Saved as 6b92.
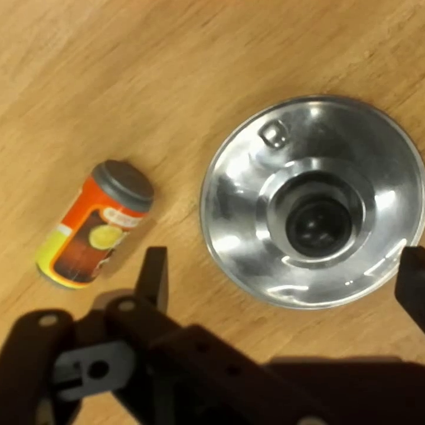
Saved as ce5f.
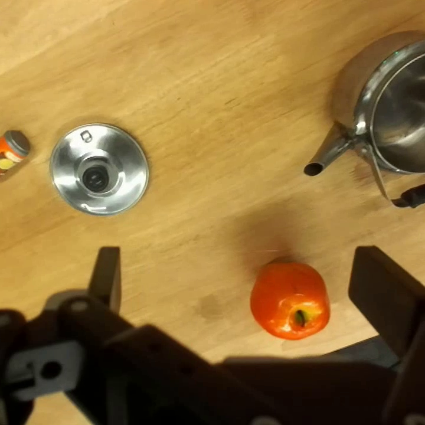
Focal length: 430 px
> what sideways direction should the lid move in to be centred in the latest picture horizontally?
Right
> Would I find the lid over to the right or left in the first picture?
Left
